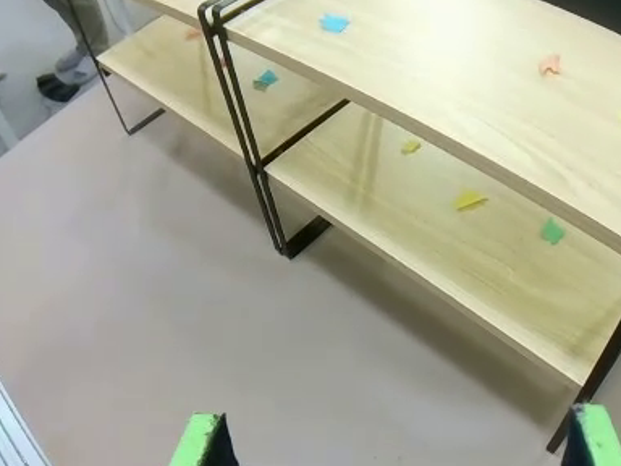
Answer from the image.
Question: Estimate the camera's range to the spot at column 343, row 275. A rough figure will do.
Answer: Close to 28in.

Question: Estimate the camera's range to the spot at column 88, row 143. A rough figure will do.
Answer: Close to 39in.

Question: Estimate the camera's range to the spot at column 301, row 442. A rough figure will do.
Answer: Close to 23in.

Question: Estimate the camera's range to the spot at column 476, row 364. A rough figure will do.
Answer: Close to 24in.

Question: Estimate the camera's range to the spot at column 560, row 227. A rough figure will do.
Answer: Close to 20in.

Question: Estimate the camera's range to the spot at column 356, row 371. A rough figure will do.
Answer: Close to 25in.

